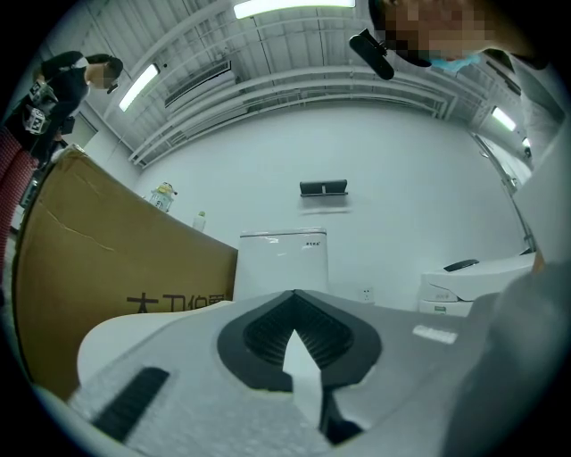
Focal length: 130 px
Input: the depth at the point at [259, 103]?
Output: Around 1505 millimetres
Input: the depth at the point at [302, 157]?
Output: Around 1039 millimetres
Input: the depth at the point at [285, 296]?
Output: Around 98 millimetres
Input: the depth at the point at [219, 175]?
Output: Around 1180 millimetres
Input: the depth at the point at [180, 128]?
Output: Around 1589 millimetres
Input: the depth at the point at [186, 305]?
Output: Around 291 millimetres
